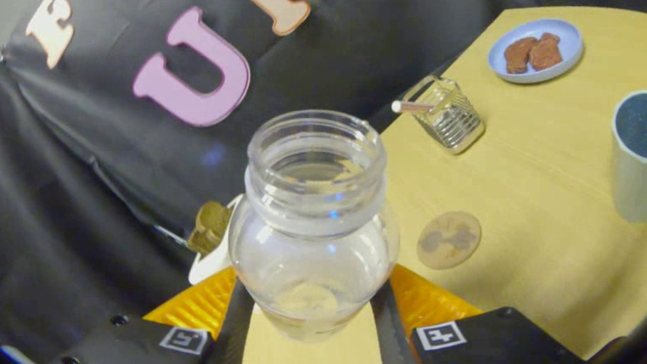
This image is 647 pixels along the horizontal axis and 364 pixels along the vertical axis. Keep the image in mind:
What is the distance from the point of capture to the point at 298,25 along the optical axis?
0.555m

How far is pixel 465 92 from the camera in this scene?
460mm

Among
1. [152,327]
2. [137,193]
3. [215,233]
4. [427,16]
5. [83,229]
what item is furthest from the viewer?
[137,193]

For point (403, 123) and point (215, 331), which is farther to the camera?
point (403, 123)

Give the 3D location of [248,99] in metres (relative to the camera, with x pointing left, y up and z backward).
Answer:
(0.182, 0.226, -0.629)

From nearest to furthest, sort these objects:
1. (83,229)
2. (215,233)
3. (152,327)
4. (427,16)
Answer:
(152,327), (215,233), (83,229), (427,16)

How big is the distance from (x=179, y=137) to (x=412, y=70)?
2.091 feet

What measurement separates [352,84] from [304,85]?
0.120m

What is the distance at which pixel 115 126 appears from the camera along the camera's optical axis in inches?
23.65

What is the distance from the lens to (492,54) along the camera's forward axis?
41.6cm

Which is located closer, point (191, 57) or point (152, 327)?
point (152, 327)

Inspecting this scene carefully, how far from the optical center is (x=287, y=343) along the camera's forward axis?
333 millimetres

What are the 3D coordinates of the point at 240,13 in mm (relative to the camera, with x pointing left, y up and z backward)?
(195, 452, -521)

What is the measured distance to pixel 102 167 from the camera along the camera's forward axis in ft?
2.023

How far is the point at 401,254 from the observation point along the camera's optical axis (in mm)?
332

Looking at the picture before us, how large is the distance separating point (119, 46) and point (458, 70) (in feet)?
2.826

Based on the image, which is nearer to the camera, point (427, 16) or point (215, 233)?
point (215, 233)

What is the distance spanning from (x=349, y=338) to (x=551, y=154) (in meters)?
0.356

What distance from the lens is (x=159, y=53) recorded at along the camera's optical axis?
0.536 metres

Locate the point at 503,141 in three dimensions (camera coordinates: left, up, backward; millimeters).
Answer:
(-255, 59, -331)

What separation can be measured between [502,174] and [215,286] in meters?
0.340

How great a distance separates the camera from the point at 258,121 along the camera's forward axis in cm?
65.9

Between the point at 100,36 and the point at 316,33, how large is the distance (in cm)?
61.5
